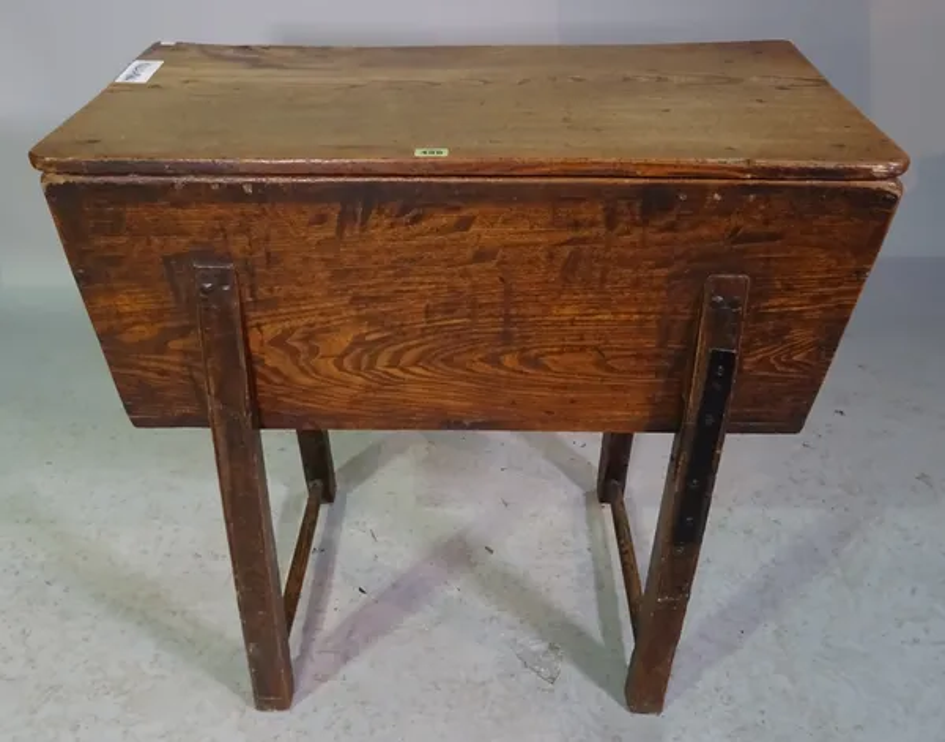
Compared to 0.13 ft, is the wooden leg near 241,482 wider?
yep

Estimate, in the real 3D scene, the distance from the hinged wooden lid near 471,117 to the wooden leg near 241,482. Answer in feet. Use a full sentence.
The vector from the hinged wooden lid near 471,117 to the wooden leg near 241,482 has a length of 1.7 ft.

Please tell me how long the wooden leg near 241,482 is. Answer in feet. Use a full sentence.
The longest side of the wooden leg near 241,482 is approximately 1.8 ft.

